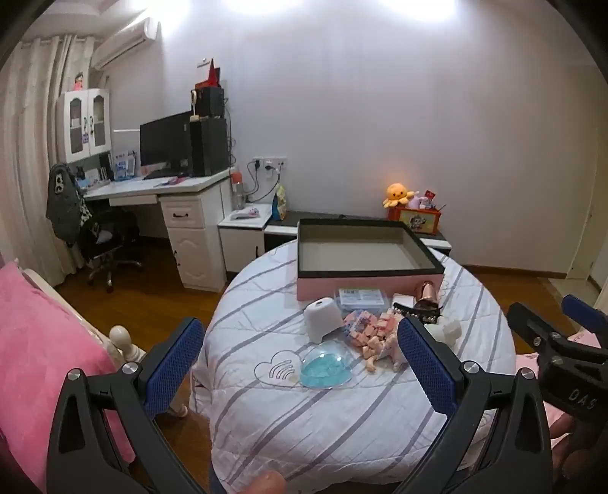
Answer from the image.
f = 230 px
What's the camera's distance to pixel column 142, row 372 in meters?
0.061
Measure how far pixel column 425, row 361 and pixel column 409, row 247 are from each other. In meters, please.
0.509
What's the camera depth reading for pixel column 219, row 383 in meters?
0.264
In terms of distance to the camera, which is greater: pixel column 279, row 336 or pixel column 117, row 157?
pixel column 117, row 157
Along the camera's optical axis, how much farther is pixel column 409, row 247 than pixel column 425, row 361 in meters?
0.455
